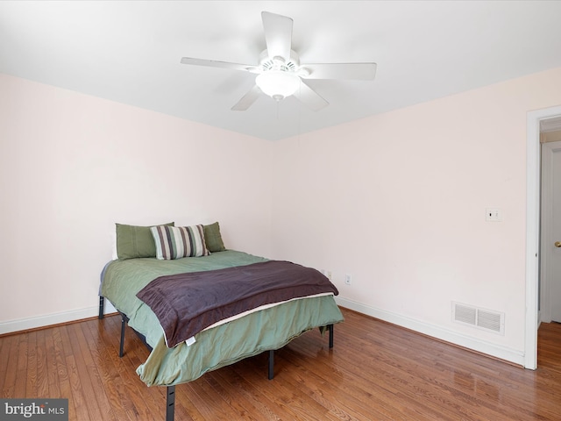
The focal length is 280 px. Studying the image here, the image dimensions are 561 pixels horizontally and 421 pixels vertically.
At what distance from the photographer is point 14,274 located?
2570 millimetres

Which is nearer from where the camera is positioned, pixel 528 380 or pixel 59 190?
pixel 528 380

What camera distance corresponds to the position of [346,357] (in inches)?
90.6

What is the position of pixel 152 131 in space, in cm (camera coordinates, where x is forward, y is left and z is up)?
(338, 155, 96)

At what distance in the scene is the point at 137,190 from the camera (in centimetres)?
328

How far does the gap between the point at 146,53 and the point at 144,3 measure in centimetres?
54

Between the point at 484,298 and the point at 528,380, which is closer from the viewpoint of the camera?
the point at 528,380

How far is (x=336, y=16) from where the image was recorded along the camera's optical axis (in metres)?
1.63

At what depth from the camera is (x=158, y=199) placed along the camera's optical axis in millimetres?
3441

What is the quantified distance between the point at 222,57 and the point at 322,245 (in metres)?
2.59

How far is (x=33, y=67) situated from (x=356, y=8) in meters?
2.63

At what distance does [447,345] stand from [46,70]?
433 cm

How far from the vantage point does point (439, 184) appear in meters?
2.73

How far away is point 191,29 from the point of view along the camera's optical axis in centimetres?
179

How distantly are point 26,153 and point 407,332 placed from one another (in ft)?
13.4

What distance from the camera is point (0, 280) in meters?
2.51

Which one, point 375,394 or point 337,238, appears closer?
point 375,394

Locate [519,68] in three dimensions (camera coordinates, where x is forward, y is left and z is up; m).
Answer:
(2.17, -1.86, 1.10)

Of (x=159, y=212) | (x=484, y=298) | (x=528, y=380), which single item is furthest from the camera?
(x=159, y=212)

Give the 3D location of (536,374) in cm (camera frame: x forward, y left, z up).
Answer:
(209, -192, -124)

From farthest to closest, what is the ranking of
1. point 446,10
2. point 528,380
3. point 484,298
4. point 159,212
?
point 159,212 > point 484,298 > point 528,380 > point 446,10

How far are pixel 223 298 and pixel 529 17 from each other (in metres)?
2.46

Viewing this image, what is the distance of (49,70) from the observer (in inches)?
94.7
